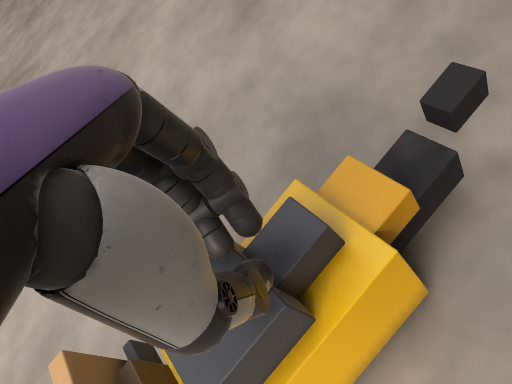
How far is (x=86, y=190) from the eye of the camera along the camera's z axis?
0.409 feet

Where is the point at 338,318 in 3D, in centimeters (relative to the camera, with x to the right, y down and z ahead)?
(6.6, 10.1, 32.2)

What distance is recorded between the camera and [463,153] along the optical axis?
0.463 meters

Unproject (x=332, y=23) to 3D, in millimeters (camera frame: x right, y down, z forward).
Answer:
(129, -285, 680)

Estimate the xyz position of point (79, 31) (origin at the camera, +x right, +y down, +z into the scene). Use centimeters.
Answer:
(-57.3, -52.1, 130.6)

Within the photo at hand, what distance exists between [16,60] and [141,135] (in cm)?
162.2

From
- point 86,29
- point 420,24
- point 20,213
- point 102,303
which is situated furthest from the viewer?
point 86,29

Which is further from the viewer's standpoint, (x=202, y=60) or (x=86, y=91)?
(x=202, y=60)

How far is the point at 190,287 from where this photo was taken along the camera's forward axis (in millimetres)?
153

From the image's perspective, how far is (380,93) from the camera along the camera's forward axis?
1.846 ft

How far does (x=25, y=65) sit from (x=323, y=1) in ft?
3.928

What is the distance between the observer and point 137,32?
107.0cm

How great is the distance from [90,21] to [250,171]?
992 millimetres

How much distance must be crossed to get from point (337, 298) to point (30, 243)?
0.877ft

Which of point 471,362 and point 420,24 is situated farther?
point 420,24

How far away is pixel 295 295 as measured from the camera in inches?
13.43

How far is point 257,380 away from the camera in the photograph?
12.62 inches

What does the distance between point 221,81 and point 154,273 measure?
68.2 centimetres

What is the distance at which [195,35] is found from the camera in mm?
903

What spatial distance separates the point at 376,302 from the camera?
1.137 feet

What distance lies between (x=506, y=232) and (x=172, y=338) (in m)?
0.375

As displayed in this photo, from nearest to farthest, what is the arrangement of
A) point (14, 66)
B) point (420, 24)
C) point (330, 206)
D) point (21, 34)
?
point (330, 206) → point (420, 24) → point (14, 66) → point (21, 34)

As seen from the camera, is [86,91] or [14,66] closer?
[86,91]
